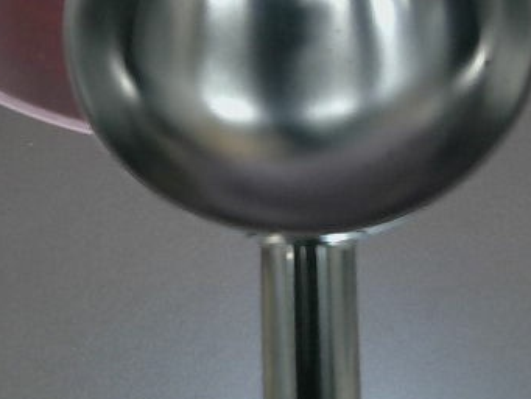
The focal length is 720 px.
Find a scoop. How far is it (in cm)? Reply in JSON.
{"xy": [304, 7], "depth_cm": 11.1}
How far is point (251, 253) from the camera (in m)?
0.316
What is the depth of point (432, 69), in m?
0.114
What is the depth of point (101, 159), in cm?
28.8
